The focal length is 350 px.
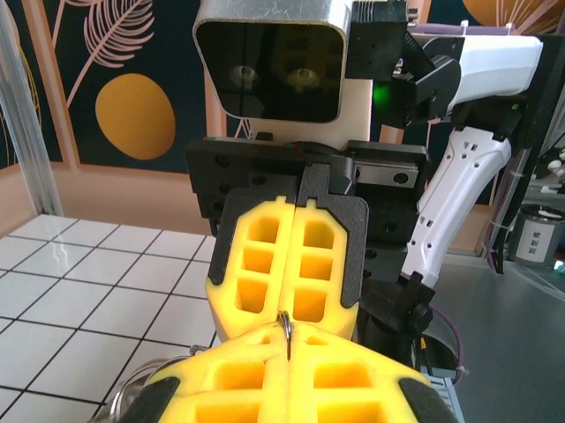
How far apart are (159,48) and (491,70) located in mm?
581

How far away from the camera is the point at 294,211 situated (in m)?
0.128

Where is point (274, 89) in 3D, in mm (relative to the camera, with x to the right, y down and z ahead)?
(-2, -41, 116)

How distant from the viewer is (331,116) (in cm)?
12.3

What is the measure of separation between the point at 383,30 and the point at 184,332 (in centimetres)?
50.5

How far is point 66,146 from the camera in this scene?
2.583 feet

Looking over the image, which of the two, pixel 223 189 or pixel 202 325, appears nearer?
pixel 223 189

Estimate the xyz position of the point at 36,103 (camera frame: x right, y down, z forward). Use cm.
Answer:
(-53.0, -23.9, 75.0)

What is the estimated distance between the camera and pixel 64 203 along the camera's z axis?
2.793 feet

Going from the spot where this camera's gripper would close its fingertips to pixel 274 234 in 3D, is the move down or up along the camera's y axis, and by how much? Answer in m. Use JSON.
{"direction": "up", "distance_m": 0.026}

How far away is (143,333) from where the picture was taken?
20.01 inches

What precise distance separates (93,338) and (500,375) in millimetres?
573

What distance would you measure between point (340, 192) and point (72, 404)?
17.83 inches

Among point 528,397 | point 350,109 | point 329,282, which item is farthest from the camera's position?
point 528,397

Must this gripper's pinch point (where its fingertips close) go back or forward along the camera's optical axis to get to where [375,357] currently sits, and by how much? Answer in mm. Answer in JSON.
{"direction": "back", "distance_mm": 22}

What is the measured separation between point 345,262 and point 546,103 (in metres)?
0.401

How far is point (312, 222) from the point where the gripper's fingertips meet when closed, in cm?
4.5

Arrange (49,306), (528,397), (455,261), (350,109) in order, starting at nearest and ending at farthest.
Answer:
(350,109) < (528,397) < (49,306) < (455,261)

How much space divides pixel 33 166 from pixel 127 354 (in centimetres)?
56.7

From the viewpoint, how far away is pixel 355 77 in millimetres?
112

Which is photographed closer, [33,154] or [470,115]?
[470,115]

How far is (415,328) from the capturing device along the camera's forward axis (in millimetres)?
409

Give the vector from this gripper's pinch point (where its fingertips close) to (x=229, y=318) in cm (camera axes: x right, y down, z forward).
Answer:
(-1.8, -0.1, 1.6)

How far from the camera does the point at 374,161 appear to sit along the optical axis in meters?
0.147

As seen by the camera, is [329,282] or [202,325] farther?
[202,325]

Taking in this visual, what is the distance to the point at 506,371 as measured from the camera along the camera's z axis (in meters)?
0.481

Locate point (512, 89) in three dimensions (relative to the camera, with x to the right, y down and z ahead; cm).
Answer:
(23.8, -12.8, 35.5)
